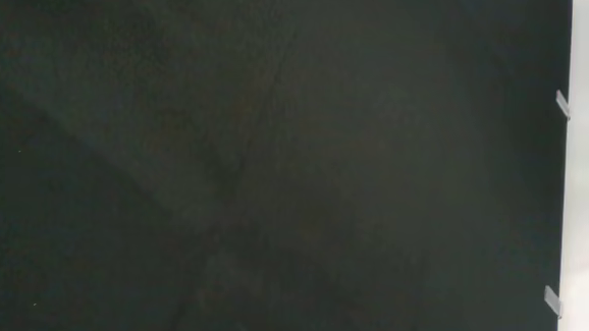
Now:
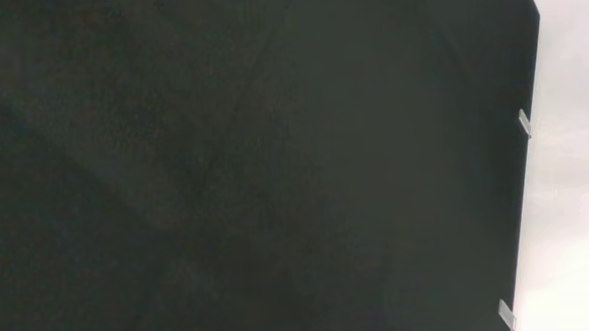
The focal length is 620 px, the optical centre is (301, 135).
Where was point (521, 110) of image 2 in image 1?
[558, 91]
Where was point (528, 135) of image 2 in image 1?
[567, 117]
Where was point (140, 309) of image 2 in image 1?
[181, 305]
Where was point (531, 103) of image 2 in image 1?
[568, 84]
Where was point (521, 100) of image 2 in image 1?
[557, 81]
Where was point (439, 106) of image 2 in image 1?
[472, 92]
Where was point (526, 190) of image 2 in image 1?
[568, 174]
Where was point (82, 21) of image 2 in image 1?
[110, 27]
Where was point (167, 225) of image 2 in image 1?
[204, 222]
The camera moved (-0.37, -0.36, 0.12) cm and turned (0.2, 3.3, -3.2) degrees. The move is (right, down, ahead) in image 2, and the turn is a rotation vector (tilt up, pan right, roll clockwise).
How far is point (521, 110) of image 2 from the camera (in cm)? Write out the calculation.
In image 1: (558, 91)
Lens distortion: small
With the camera's turn undone = (558, 91) rotated by (-0.2, -3.3, 3.2) degrees = (519, 107)
Disparity in y = 107 - 110 = -3 px, too small to triangulate
Depth ≈ 91.6 cm
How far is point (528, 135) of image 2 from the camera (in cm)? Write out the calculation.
In image 1: (567, 117)
Lens distortion: small
With the camera's turn undone = (567, 117) rotated by (-0.2, -3.3, 3.2) degrees = (526, 133)
Disparity in x = 526 - 528 = -2 px, too small to triangulate
Depth ≈ 92.0 cm
